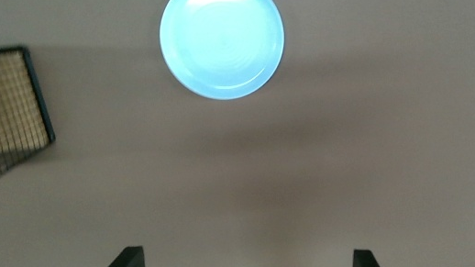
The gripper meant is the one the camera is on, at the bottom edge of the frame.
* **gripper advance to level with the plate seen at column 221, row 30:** 406 mm
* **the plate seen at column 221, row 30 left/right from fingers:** 69 mm to the left
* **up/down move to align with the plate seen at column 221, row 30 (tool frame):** 165 mm up
